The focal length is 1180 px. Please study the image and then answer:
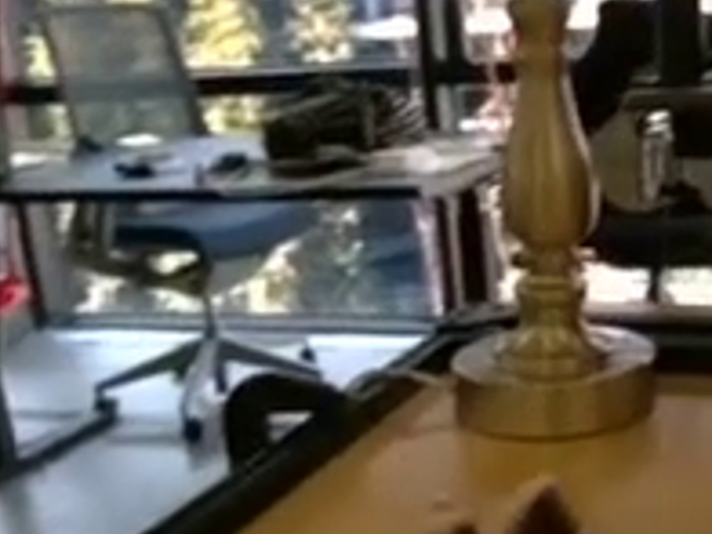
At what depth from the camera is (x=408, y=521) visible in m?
0.601

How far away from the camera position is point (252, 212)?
3.312m

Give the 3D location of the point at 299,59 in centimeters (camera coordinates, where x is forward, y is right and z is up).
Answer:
(386.0, -15.2, 63.5)

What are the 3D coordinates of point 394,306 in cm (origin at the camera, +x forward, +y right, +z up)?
(374.2, 12.9, -12.7)

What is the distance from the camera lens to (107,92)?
11.211ft

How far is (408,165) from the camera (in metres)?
2.398

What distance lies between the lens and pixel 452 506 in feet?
2.014

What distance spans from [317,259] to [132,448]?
81.1cm

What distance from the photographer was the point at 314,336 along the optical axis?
149.82 inches

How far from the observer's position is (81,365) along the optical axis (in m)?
3.999

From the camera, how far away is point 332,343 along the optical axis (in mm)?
3726

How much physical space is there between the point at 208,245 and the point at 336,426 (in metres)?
2.660

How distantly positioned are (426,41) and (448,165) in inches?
53.05

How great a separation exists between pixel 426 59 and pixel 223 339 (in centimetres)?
106.6

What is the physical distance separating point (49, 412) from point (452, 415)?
309.1 centimetres

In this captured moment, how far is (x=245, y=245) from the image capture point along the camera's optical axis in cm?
331.5

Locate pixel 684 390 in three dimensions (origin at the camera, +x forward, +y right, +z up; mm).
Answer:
(739, 212, -79)
